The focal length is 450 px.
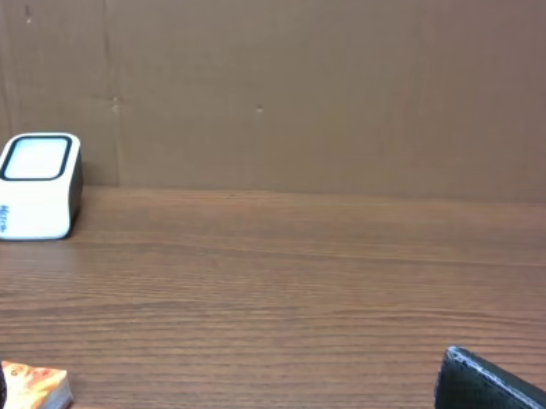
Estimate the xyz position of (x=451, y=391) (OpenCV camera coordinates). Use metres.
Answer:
(0.035, 0.037, 0.094)

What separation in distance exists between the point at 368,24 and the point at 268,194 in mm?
249

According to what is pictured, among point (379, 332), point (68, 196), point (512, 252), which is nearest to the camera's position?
point (379, 332)

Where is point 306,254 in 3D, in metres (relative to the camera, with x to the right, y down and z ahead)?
(0.035, 0.055, 0.498)

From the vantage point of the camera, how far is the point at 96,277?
426mm

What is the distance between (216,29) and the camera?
1.808 feet

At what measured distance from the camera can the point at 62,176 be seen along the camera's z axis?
478mm

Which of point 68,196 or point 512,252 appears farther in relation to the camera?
point 512,252

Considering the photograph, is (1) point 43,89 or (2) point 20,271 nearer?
(2) point 20,271

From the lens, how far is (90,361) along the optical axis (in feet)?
1.08

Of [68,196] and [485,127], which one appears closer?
[68,196]

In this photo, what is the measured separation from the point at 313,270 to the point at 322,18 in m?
0.31

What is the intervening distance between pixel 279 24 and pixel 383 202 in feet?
0.90

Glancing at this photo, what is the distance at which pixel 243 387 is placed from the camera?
12.73 inches

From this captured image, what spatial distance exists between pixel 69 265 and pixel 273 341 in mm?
225

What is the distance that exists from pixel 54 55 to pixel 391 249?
1.574 ft

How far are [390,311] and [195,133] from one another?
340mm

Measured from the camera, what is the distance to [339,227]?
1.848ft

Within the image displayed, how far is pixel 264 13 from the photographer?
0.55 meters

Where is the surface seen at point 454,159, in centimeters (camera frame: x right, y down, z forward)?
(24.3, -6.1, 64.3)

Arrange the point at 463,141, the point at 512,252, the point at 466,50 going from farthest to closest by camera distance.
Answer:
the point at 463,141, the point at 466,50, the point at 512,252

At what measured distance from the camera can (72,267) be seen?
17.22 inches

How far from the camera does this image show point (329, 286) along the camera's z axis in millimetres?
447
